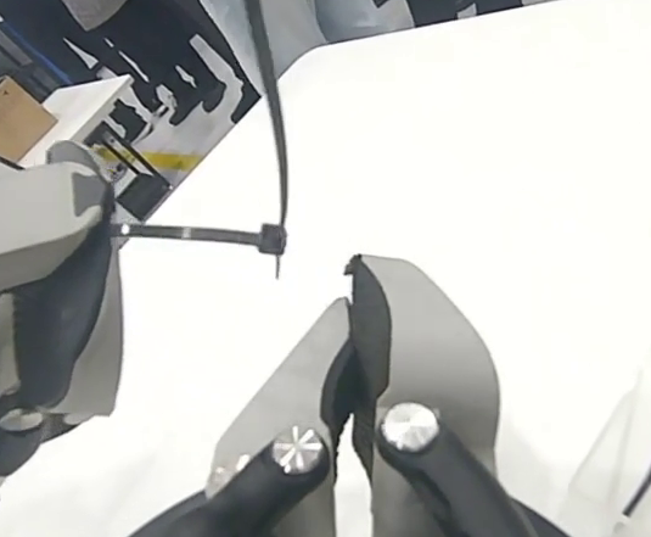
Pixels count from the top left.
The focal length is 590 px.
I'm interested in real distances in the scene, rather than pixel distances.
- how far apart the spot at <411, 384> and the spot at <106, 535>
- The distance is about 31.3 centimeters.
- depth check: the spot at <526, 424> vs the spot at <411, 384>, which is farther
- The spot at <526, 424> lies farther out.
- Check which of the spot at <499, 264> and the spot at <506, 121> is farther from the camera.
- The spot at <506, 121>, by depth.
